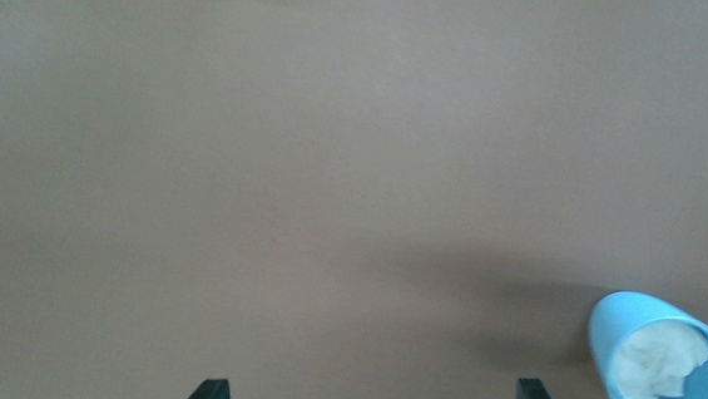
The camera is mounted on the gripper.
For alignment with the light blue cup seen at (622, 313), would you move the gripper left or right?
I'd say right.
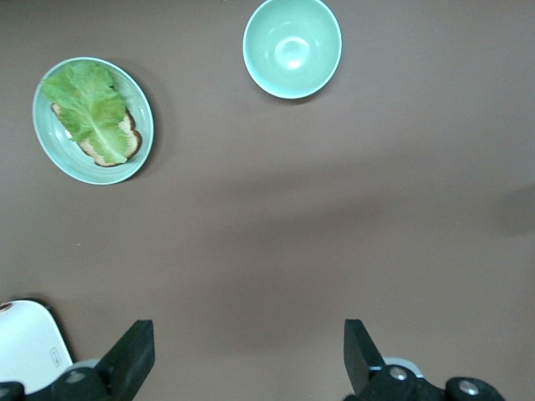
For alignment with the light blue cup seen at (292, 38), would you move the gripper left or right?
I'd say right.
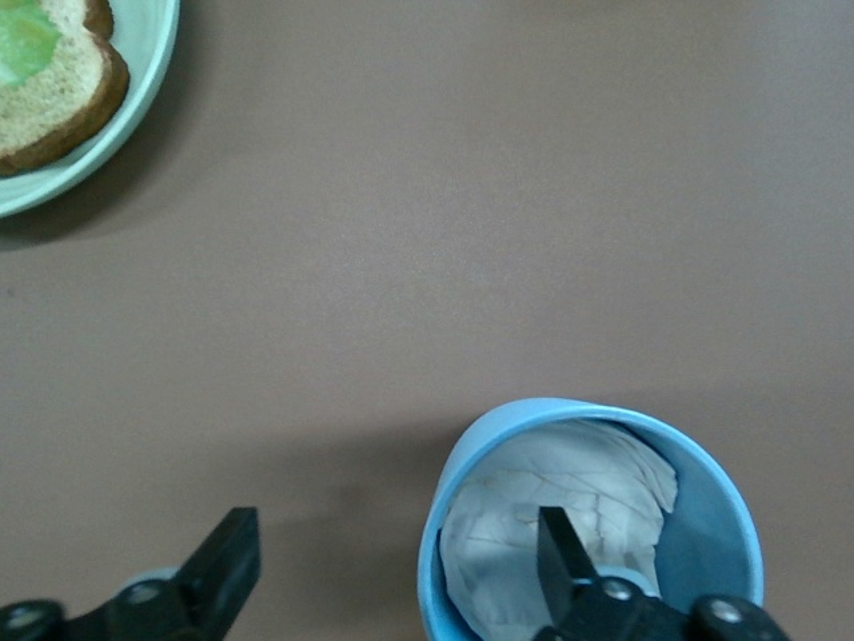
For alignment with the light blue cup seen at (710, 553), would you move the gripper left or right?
I'd say right.
